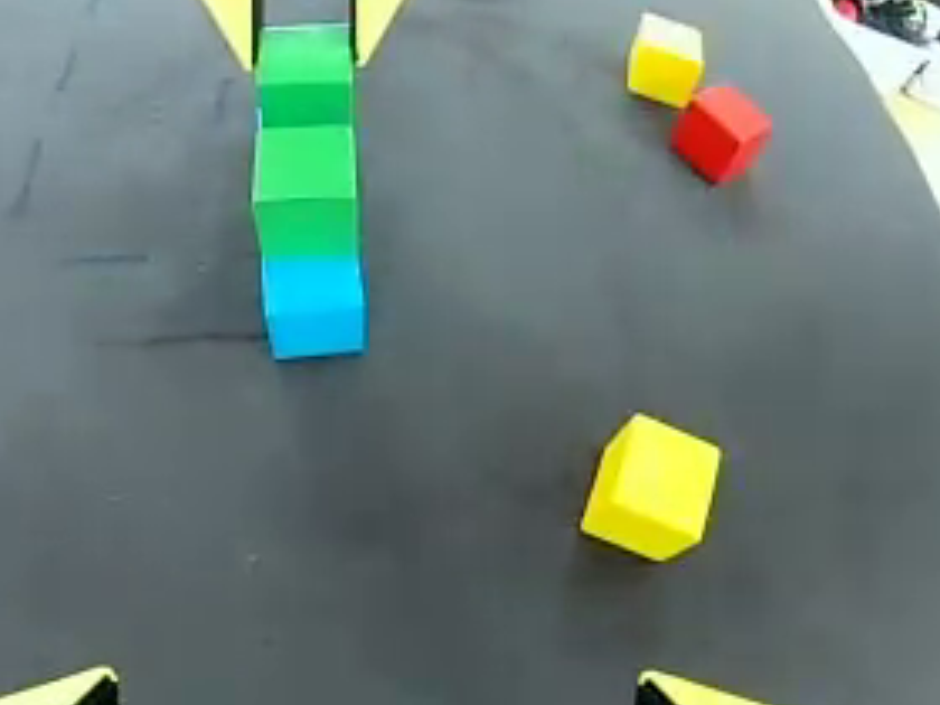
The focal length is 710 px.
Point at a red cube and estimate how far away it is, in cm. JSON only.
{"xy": [720, 139], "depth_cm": 25.7}
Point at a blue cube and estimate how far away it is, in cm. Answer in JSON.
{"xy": [310, 293], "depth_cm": 21.3}
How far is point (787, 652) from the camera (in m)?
0.198
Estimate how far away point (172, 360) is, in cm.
23.5
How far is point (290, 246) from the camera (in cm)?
20.3
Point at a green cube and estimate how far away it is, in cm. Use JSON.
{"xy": [310, 159], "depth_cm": 19.7}
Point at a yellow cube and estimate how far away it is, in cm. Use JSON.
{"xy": [666, 65], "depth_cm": 27.5}
